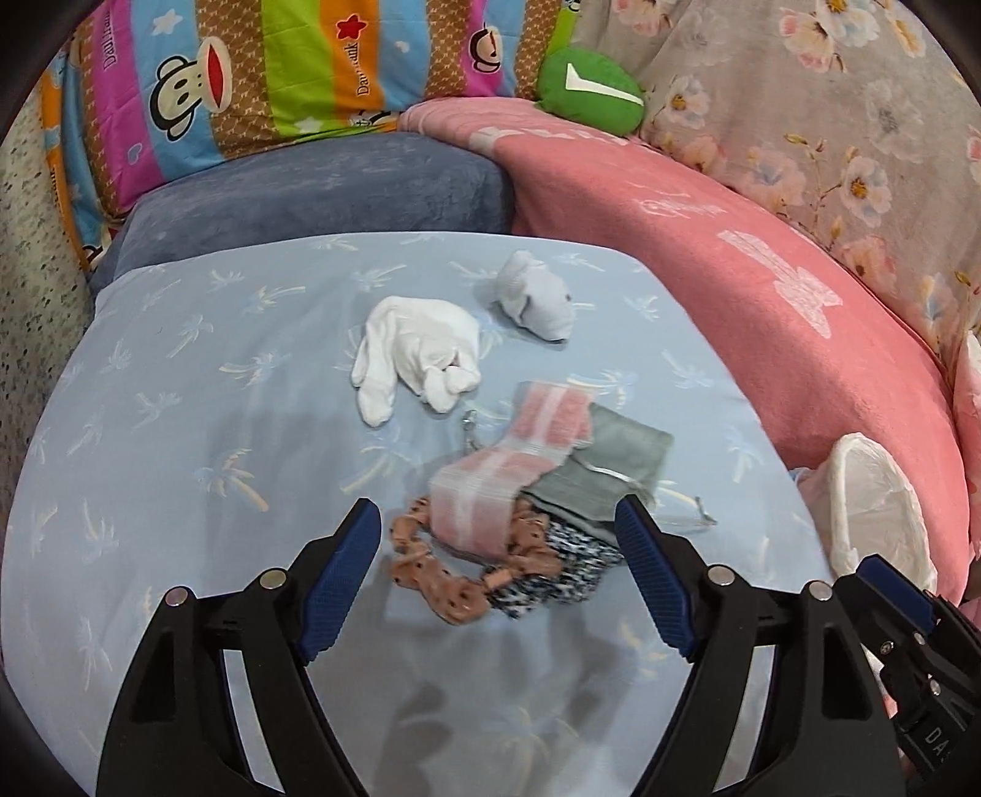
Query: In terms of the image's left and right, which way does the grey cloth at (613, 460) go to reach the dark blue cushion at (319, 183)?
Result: left
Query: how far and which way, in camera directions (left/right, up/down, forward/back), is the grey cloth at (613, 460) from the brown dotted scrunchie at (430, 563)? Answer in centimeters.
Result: right: 9.8 cm, then up: 3.5 cm, then forward: 6.4 cm
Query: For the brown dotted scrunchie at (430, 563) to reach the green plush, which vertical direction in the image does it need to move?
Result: up
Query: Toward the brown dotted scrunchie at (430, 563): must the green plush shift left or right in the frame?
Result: left
